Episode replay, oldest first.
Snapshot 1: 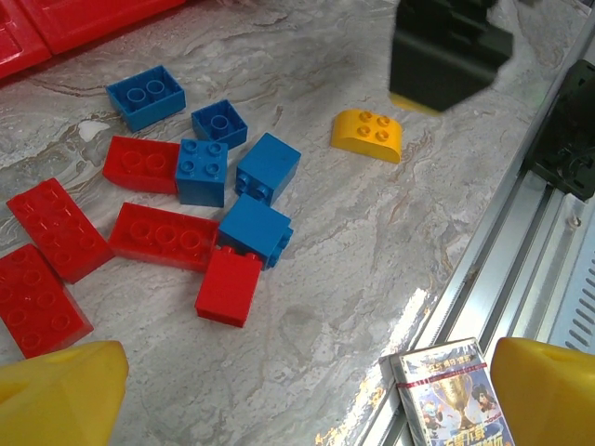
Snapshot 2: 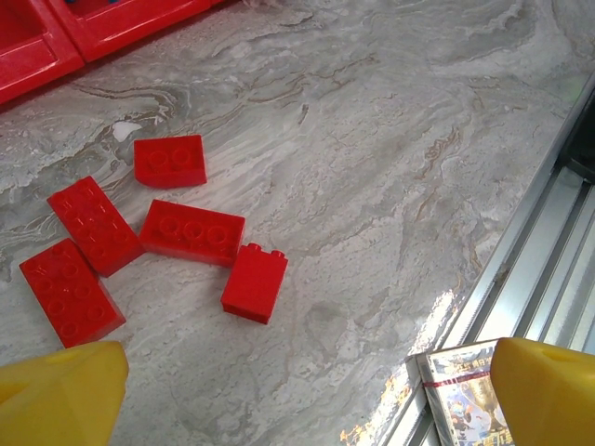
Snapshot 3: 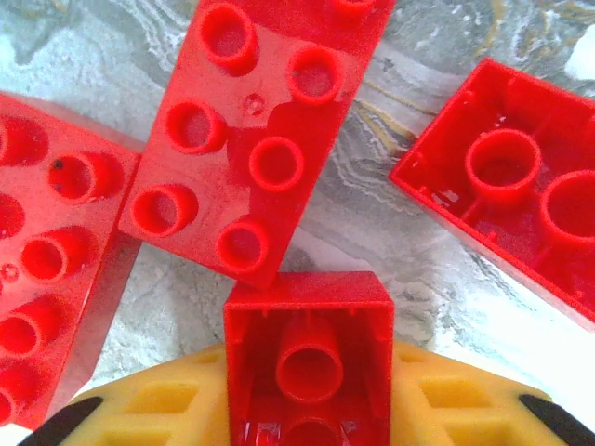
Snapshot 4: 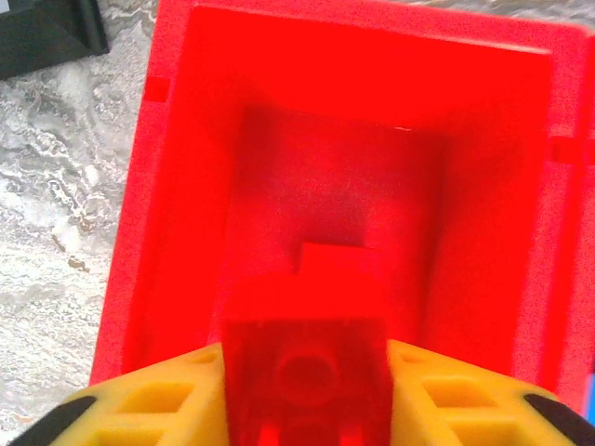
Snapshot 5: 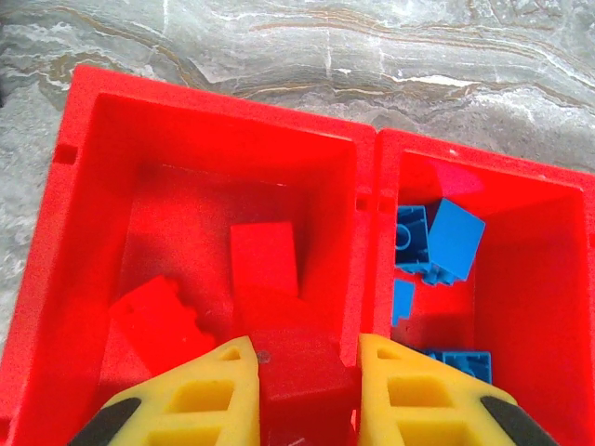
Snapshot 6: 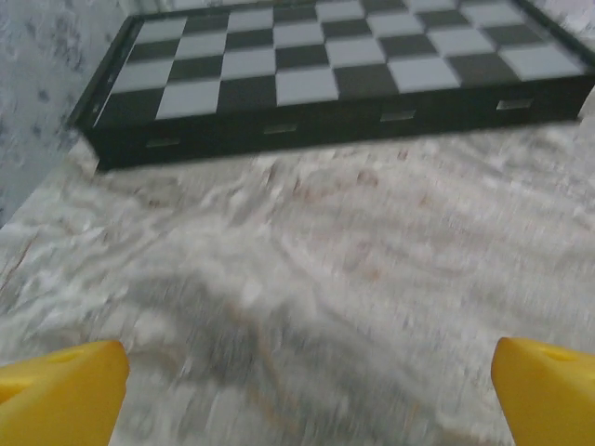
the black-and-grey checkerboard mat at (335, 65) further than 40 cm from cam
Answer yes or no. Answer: no
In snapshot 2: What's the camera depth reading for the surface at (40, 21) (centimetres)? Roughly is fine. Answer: 26 cm
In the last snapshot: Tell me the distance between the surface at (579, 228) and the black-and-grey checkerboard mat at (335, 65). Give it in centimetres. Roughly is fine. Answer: 19 cm
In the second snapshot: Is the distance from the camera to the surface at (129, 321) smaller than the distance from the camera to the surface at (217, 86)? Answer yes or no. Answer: yes
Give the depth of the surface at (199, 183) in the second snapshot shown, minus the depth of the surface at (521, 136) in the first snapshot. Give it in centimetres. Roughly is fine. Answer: -10 cm
